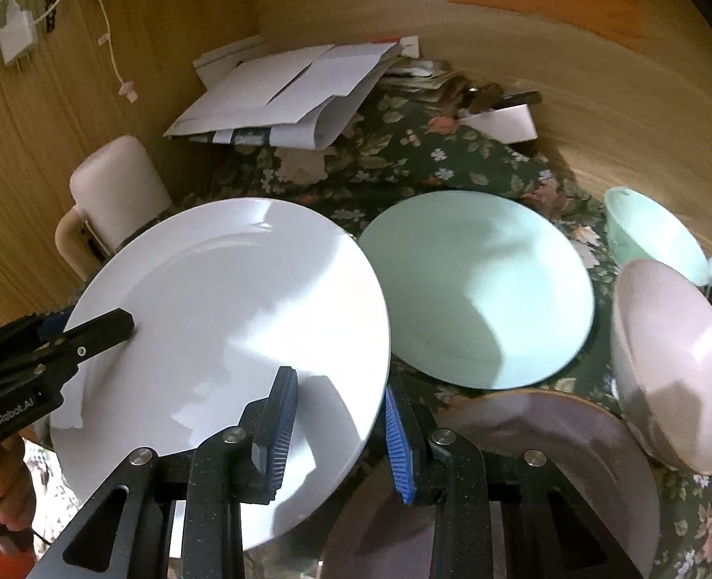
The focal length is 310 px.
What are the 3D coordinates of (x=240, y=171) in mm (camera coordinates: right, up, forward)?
(-119, 126, 294)

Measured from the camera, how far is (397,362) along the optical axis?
0.609 feet

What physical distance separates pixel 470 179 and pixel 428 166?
3.9 cm

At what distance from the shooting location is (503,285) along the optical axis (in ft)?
0.702

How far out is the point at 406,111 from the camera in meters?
0.215

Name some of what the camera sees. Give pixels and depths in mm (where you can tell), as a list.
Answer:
- pink plate (586, 451)
- mint bowl (654, 230)
- white plate (243, 321): 151 mm
- mint plate (478, 291): 215 mm
- pink bowl (674, 361)

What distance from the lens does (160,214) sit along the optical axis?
0.238 meters

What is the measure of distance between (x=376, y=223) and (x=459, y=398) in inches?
6.01

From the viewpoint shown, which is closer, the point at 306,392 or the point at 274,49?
the point at 306,392

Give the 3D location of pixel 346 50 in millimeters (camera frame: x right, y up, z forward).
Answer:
(-4, 211, 215)

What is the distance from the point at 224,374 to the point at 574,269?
9.87 inches

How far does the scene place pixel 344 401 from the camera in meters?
0.108

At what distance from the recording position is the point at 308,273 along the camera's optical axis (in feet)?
0.497

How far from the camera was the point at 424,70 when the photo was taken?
0.213m

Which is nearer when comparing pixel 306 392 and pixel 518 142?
pixel 306 392

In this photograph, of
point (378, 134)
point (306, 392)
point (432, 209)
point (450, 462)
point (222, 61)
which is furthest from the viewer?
point (222, 61)

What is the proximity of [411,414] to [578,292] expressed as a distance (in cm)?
18.3

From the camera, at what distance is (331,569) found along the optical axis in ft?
0.306
